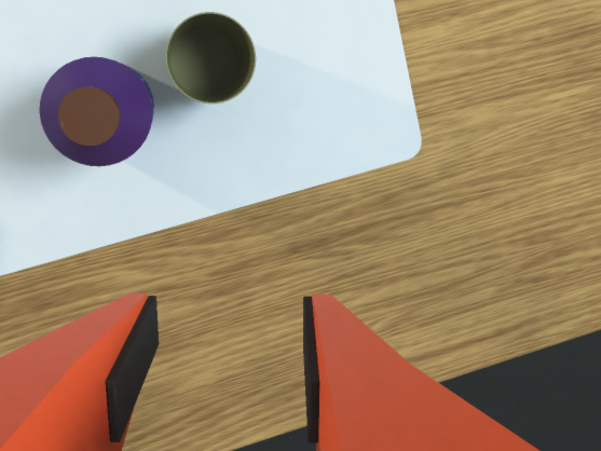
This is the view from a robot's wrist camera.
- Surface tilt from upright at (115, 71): 33 degrees
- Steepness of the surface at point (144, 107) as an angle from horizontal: 57 degrees
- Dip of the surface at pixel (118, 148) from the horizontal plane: 57 degrees
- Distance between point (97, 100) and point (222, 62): 16.1 cm
